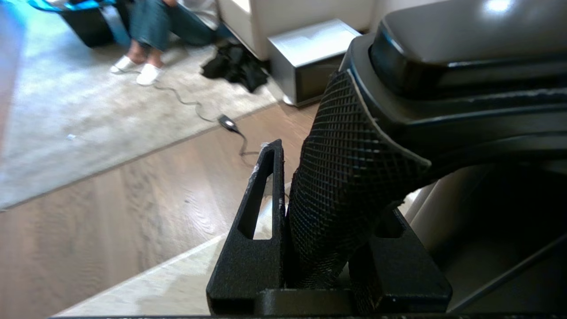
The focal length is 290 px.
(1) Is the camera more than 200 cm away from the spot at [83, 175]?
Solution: No
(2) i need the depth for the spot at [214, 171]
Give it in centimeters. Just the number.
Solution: 142.2
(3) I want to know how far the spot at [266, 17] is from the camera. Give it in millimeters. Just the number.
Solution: 1532
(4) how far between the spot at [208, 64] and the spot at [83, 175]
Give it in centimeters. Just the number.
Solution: 100.1
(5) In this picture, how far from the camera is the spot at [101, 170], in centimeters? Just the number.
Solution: 147.1
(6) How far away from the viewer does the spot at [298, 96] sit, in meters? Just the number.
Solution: 1.572
